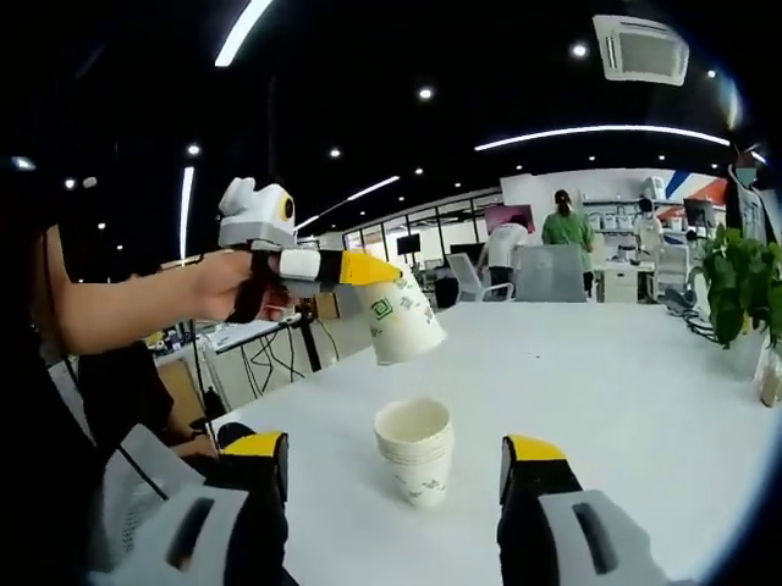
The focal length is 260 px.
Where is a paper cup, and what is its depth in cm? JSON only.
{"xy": [406, 330], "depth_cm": 21.5}
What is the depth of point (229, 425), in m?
0.379
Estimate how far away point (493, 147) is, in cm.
288.1
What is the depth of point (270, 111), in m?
0.444
